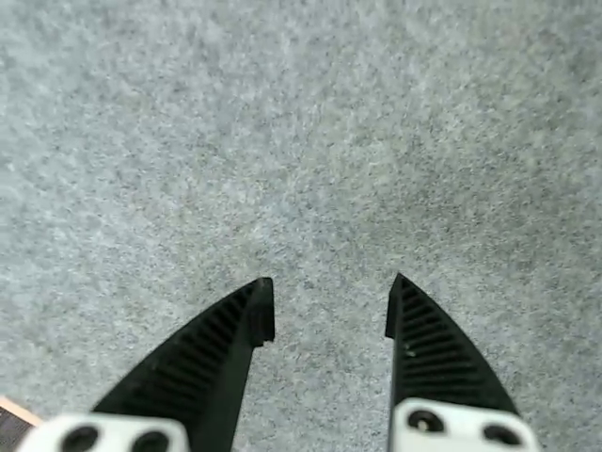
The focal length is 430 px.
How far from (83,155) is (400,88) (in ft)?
0.374

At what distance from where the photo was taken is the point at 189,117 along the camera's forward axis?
149mm

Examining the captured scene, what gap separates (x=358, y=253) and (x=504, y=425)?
103 mm

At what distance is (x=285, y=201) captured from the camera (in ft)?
0.536

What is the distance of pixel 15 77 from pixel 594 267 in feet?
0.763

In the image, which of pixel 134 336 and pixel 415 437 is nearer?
pixel 415 437

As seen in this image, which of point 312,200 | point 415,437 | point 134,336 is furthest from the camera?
point 134,336

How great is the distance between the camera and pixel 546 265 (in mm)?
179

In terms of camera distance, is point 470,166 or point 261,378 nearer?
point 470,166

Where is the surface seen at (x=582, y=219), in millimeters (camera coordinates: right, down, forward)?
(116, -1, 171)

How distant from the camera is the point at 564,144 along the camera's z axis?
157 millimetres

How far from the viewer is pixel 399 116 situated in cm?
15.1

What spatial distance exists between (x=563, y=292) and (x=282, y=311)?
122 mm

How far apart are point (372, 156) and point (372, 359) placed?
0.097 m

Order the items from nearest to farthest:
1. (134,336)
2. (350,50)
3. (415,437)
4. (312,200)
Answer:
1. (415,437)
2. (350,50)
3. (312,200)
4. (134,336)

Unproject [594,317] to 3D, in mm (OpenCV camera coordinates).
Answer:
(137, 43, 193)

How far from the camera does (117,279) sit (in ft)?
0.578

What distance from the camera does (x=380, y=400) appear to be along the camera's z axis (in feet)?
0.688

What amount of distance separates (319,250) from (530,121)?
90 mm

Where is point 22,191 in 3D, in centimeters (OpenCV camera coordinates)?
(-10.0, -1.1, 16.0)

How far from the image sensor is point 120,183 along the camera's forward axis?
15.8cm

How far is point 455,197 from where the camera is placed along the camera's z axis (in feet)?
0.540

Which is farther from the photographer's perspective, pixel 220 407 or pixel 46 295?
pixel 46 295
